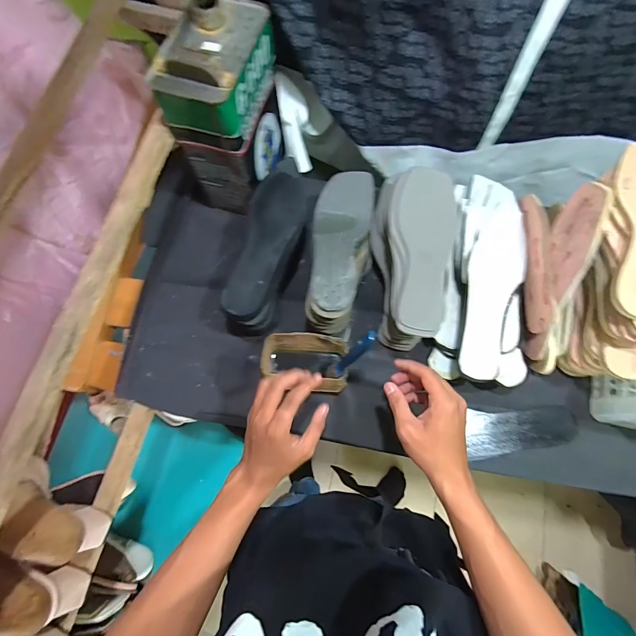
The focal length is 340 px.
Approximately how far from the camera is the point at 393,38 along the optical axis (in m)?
0.57

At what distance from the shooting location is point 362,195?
0.54 meters

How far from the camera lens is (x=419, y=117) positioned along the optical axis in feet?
2.20

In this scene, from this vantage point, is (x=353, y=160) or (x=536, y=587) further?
(x=353, y=160)

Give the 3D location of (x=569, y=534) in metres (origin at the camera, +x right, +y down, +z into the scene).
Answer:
(0.888, 0.768, 1.170)

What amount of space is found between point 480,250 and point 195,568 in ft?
1.82

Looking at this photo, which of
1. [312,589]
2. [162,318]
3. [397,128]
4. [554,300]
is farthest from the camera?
[397,128]

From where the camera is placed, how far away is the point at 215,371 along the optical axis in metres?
0.57

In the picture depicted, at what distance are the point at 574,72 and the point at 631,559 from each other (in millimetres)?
1496

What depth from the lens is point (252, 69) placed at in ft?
1.50

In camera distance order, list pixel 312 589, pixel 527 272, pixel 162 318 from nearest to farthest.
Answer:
pixel 312 589, pixel 527 272, pixel 162 318

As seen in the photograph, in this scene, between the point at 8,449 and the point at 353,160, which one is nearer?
the point at 8,449

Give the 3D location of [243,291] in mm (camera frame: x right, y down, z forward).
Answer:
(-108, -37, 500)

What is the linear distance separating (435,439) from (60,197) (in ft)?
3.18

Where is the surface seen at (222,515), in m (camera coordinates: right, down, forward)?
(-0.113, 0.235, 0.395)

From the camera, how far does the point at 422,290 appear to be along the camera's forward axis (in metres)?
0.48

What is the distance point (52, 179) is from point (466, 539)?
1.04 meters

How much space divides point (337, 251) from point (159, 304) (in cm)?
32.7

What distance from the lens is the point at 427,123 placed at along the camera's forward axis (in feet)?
2.22

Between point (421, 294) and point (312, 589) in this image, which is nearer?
point (312, 589)

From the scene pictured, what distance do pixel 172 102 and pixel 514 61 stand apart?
527 mm

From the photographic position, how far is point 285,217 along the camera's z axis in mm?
522

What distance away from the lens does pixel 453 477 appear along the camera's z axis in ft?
1.20
